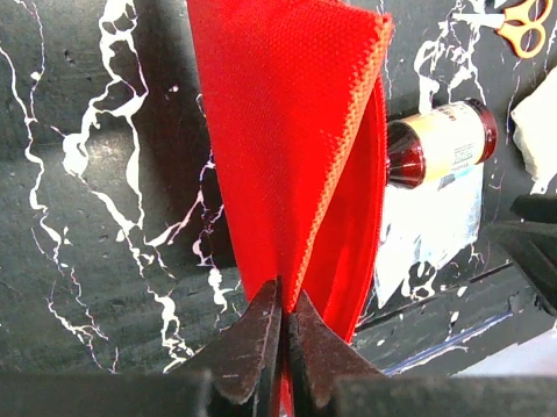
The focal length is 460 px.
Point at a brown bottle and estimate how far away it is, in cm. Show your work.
Pixel: (442, 142)
Opposite edges: (429, 112), (448, 173)
Size in the image = √((448 - 429)² + (173 - 112)²) = 64 px
Physical size ≈ 3.9 cm
Distance = focal length · physical size / size in the image = 460 · 3.9 / 64 = 28.0 cm
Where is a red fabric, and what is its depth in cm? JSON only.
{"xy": [290, 58], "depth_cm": 11.0}
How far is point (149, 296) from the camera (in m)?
0.27
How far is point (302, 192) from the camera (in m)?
0.11
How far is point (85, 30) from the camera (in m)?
0.20
